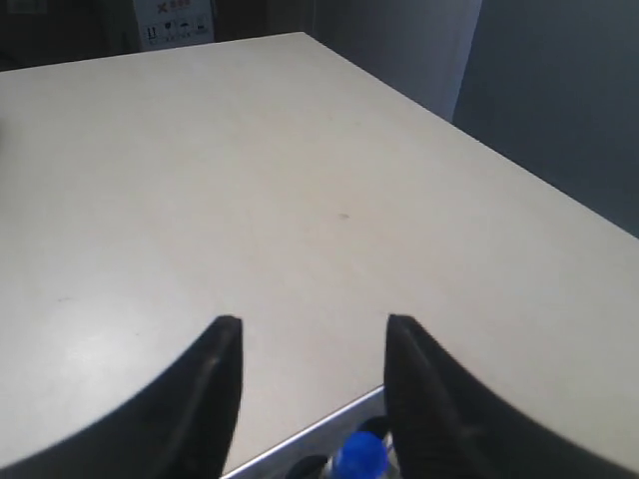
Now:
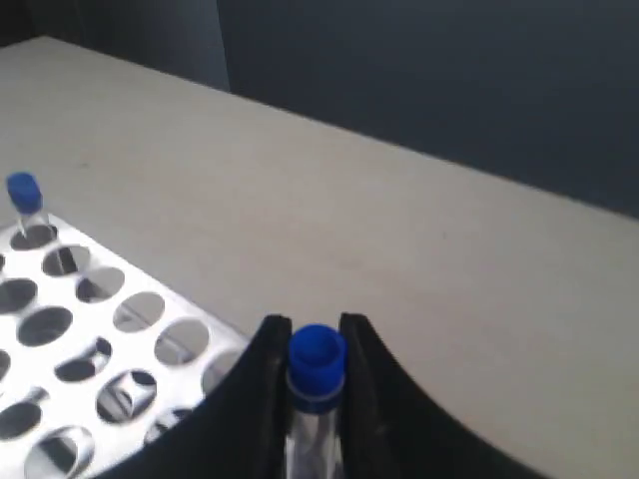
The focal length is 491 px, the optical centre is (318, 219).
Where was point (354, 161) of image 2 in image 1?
out of view
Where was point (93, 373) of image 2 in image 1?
out of view
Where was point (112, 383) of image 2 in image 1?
out of view
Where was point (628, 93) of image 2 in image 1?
out of view
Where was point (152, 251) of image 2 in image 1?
hidden
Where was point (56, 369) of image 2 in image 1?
out of view
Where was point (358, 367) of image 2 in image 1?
on the gripper
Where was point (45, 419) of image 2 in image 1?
out of view
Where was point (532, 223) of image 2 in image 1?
out of view
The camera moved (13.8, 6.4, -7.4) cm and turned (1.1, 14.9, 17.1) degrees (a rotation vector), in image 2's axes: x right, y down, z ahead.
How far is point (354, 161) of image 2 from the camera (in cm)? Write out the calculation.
Match in image 1: out of view, so can't triangulate
Estimated depth ≈ 47.0 cm
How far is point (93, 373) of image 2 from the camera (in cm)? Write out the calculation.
Match in image 1: out of view, so can't triangulate
Estimated depth ≈ 18.8 cm
